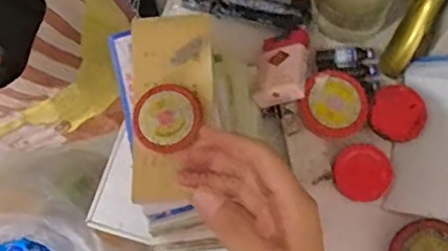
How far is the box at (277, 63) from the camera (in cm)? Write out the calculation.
Edges: (290, 31), (279, 105)
Actual span: about 8.1 cm
Span in pixels = sqrt((290 - 279)^2 + (105 - 31)^2) = 75 px
Focal length: about 610 px
Distance = focal length * actual span / span in pixels = 610 * 8.1 / 75 = 65.9 cm
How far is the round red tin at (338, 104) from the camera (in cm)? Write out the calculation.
Edges: (298, 104), (369, 104)
Actual span: about 7.7 cm
Span in pixels = 369 - 298 = 71 px
Distance = focal length * actual span / span in pixels = 610 * 7.7 / 71 = 66.2 cm
